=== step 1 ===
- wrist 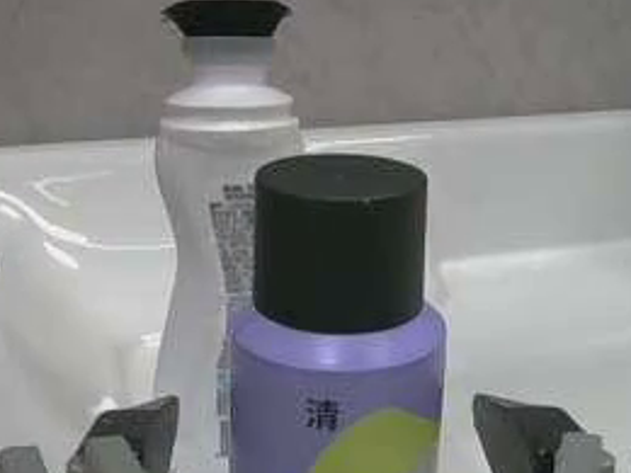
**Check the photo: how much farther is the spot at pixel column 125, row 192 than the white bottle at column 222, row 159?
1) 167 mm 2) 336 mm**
1) 167 mm

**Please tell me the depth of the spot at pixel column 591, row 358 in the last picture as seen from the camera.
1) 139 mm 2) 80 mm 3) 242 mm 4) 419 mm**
4) 419 mm

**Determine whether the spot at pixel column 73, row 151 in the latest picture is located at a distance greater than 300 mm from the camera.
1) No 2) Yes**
2) Yes

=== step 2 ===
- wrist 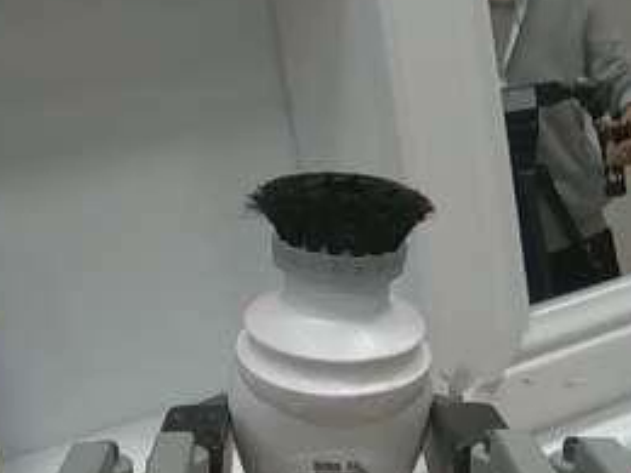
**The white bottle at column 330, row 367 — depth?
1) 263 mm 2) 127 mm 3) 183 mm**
3) 183 mm

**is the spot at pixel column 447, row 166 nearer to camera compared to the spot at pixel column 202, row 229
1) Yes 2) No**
1) Yes

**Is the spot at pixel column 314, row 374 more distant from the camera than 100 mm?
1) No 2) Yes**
2) Yes

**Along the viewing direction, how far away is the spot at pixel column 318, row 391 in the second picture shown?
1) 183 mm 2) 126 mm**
1) 183 mm

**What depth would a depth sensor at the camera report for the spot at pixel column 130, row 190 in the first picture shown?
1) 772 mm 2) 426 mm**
2) 426 mm

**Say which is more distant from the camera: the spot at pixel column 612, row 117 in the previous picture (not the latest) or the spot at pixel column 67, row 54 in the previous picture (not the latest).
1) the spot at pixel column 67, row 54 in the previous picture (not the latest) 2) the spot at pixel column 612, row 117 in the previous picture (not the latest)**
2) the spot at pixel column 612, row 117 in the previous picture (not the latest)

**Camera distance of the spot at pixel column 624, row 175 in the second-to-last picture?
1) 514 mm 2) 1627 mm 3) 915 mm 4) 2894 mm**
1) 514 mm

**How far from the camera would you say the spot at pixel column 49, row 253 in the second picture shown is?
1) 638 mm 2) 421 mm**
2) 421 mm

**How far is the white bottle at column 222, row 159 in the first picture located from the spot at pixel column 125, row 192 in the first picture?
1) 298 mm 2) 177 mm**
2) 177 mm

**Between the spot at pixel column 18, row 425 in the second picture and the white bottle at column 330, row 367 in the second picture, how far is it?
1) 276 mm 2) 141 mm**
1) 276 mm

